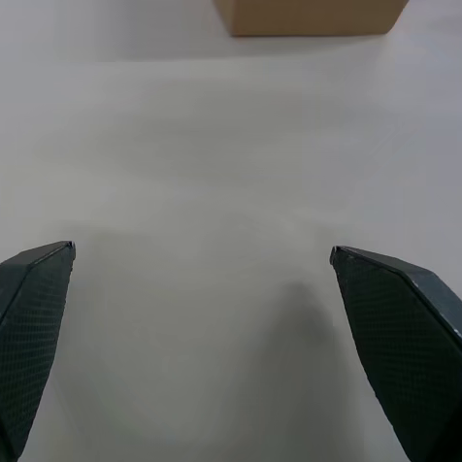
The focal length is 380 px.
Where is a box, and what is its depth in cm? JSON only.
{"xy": [246, 16], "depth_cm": 18.8}
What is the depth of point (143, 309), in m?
0.107
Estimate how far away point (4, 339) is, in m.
0.061
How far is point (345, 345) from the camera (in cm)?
9.9
